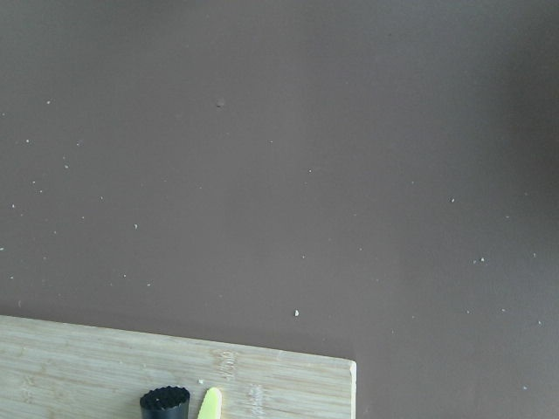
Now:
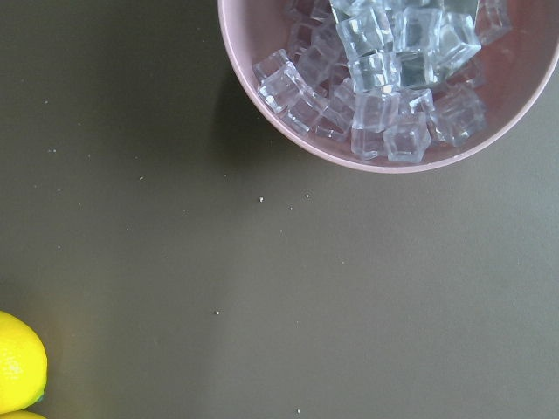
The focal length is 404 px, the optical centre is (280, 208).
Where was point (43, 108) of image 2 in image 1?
[451, 209]
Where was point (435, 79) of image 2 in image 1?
out of view
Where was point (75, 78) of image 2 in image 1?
[485, 160]
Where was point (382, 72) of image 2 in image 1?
out of view
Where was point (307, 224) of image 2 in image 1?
out of view
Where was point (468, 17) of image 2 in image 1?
out of view
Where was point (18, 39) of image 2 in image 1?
[395, 134]
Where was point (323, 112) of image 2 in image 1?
out of view
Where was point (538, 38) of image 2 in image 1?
out of view
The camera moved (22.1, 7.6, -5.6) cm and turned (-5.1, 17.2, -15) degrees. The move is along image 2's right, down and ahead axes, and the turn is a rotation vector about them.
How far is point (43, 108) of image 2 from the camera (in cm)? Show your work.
Same point in image 1: (451, 209)
Lens distortion: small
Corrected for the turn = (451, 209) rotated by (5.1, -17.2, 15) degrees = (321, 200)
Shift in x = 321 − 43 = 278 px
Pixels from centre = 321 − 280 = 41 px
Depth = (focal length × move right − pixels from centre × move ahead) / shift = (404 × 22.1 − 41 × (-5.6)) / 278 = (8928.4 − (-229.6)) / 278 = 9158 / 278 = 32.9 cm
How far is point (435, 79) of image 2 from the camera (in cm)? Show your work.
Same point in image 1: out of view, so can't triangulate
Estimated depth ≈ 25.8 cm
